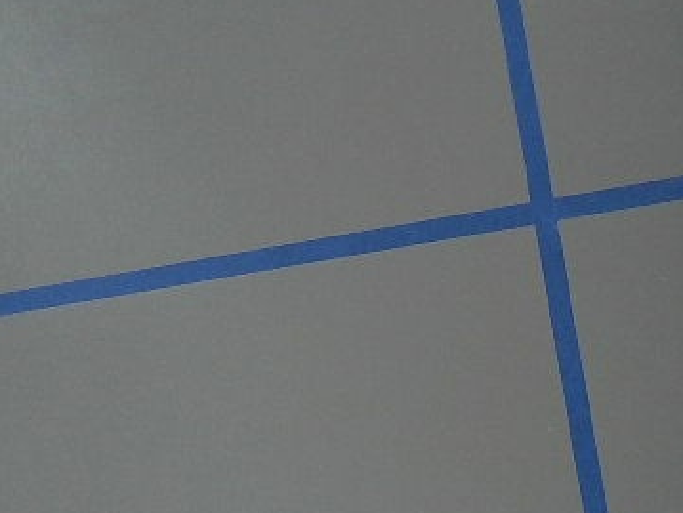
the spot at (x=399, y=82) camera depth - 40 cm
est. distance the spot at (x=670, y=168) to the spot at (x=483, y=138) - 8 cm
camera range to the spot at (x=483, y=138) - 40 cm
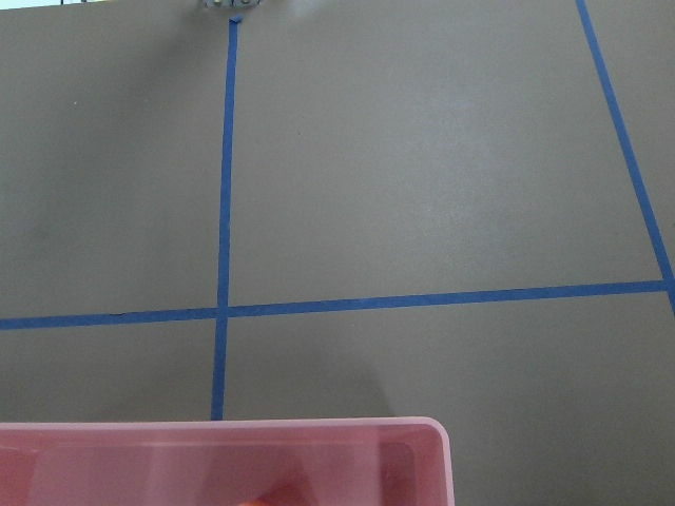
the spot at (x=307, y=36) camera depth - 56 cm
est. distance the spot at (x=111, y=148) to the spot at (x=635, y=406) - 55 cm
camera range to the spot at (x=184, y=473) - 39 cm
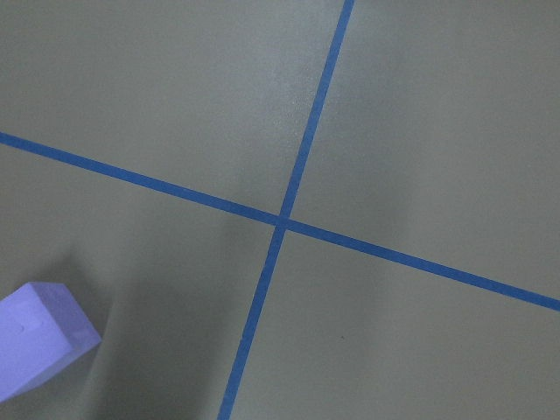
the spot at (x=89, y=365) camera depth - 34 cm
est. distance the spot at (x=343, y=164) to the spot at (x=524, y=255) - 19 cm
camera range to the spot at (x=196, y=201) - 37 cm
